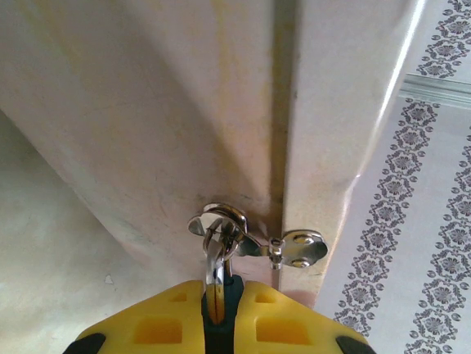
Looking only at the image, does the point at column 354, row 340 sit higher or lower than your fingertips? In the image, the point at column 354, row 340 appears lower than the fingertips.
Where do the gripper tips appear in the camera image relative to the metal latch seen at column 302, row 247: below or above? The gripper tips appear below the metal latch seen at column 302, row 247 in the camera image.
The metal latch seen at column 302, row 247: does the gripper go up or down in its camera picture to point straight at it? Needs to go up.
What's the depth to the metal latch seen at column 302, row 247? Around 3.2 inches.
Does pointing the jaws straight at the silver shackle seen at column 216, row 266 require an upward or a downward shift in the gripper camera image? Camera frame says up.
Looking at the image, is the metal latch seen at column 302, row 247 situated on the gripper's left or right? From what I can see, right.
